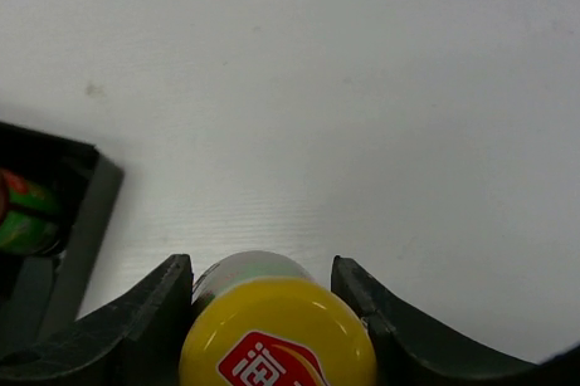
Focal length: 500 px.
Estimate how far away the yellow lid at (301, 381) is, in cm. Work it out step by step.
Actual size ≈ 3.2 cm
Endpoints: (180, 381), (375, 381)
Apparent size = 375 - 180 = 195 px
Depth = focal length · actual size / apparent size = 500 · 3.2 / 195 = 8.2 cm
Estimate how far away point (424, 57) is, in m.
0.387
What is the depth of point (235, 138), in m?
0.382
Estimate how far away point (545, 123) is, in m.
0.372
